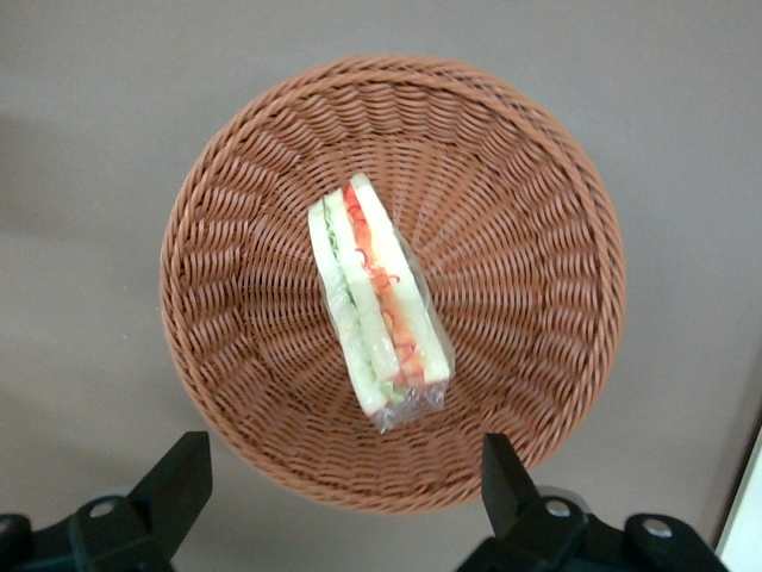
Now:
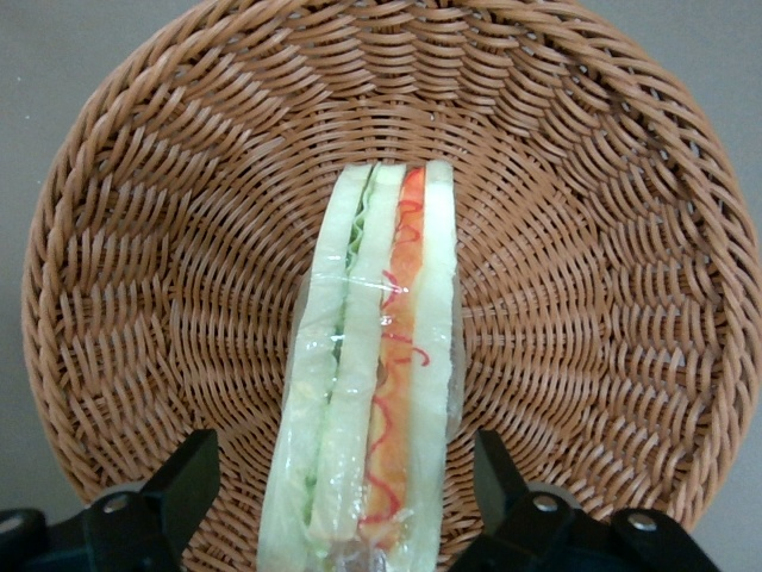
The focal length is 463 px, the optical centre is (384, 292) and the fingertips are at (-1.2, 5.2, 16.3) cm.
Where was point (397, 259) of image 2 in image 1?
[358, 238]
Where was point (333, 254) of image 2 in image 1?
[326, 256]
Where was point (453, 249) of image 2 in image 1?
[387, 218]
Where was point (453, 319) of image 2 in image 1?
[404, 253]
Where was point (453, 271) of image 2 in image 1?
[393, 229]
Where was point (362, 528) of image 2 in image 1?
[402, 366]
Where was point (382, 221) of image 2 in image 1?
[343, 224]
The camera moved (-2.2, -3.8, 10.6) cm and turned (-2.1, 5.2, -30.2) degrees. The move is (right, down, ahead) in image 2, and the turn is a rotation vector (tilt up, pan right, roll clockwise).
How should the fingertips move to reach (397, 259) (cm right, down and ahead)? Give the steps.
Same point in image 1: (358, 238)
Lens distortion: small
Corrected for the turn = (358, 238) rotated by (2.1, -5.2, 30.2) degrees = (353, 204)
Disparity in y = 204 − 259 = -55 px
Pixels from centre = 204 − 292 = -88 px
Depth = (focal length × move down − pixels from centre × move ahead) / disparity = (463 × (-3.8) − (-88) × 10.6) / (-55) = (-1759.4 − (-932.8)) / (-55) = -826.6 / (-55) = 15.0 cm
Right of the camera = (x − centre x) × depth / focal length = (397 − 384) × 15.0 / 463 = 0.4 cm
Down from the camera = (y − centre y) × depth / focal length = (259 − 292) × 15.0 / 463 = -1.1 cm
Offset = (right, down, depth) − fingertips = (0.4, -1.1, 15.0) − (-1.2, 5.2, 16.3) = (1.6, -6.3, -1.3) cm
Between the fingers? no
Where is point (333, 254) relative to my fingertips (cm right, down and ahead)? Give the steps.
Same point in image 1: (326, 256)
Lens distortion: small
Corrected for the turn = (326, 256) rotated by (2.1, -5.2, 30.2) degrees = (315, 203)
Disparity in y = 203 − 254 = -51 px
Pixels from centre = 203 − 292 = -89 px
Depth = (focal length × move down − pixels from centre × move ahead) / disparity = (463 × (-3.8) − (-89) × 10.6) / (-51) = (-1759.4 − (-943.4)) / (-51) = -816 / (-51) = 16.0 cm
Right of the camera = (x − centre x) × depth / focal length = (333 − 384) × 16.0 / 463 = -1.8 cm
Down from the camera = (y − centre y) × depth / focal length = (254 − 292) × 16.0 / 463 = -1.3 cm
Offset = (right, down, depth) − fingertips = (-1.8, -1.3, 16.0) − (-1.2, 5.2, 16.3) = (-0.6, -6.5, -0.3) cm
Between the fingers? no
